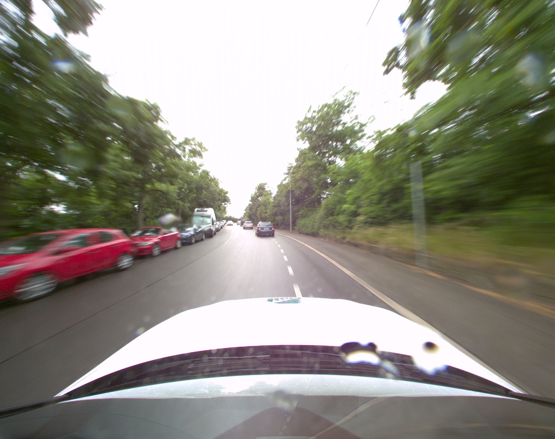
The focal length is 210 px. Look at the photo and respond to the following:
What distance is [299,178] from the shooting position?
2495 cm

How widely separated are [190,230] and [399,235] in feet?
43.2

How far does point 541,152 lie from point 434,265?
3.60m

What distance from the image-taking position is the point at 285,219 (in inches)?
1387

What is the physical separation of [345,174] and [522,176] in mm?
9433

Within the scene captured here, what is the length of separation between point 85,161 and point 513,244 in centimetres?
1417

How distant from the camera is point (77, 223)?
13.7 meters

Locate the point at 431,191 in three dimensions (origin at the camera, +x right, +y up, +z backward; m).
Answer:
(4.59, 0.79, -6.36)

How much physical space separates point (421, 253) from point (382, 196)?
6175 mm

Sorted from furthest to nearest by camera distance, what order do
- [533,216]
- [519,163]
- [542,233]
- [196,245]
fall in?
1. [196,245]
2. [519,163]
3. [542,233]
4. [533,216]

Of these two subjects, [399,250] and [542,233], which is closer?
[542,233]

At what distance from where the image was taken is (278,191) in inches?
1382

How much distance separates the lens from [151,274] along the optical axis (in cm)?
625

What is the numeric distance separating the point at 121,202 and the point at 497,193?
62.1 feet

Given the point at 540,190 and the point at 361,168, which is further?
the point at 361,168

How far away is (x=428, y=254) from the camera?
5.82m

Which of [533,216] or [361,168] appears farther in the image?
[361,168]

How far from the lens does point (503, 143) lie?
493cm

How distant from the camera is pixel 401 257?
6978mm

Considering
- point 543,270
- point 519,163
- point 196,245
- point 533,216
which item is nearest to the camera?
point 543,270

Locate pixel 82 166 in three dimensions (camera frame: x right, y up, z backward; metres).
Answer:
(-8.78, 2.25, -9.19)

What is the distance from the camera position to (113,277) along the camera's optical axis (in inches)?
248

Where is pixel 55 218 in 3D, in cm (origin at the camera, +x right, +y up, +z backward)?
(-1284, -3, -1183)
